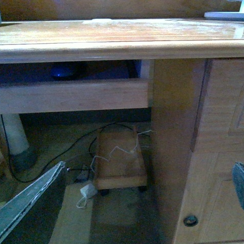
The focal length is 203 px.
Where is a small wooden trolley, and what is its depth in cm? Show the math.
Location: (119, 162)
Edges: (95, 160), (142, 157)
Apparent size = √((142 - 95)² + (160 - 157)²) = 47 px
Actual size ≈ 22.6 cm
Depth = focal length · actual size / apparent size = 203 · 22.6 / 47 = 97.6 cm
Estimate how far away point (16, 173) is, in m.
1.057
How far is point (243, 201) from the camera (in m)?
0.092
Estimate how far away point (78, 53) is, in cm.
29.4
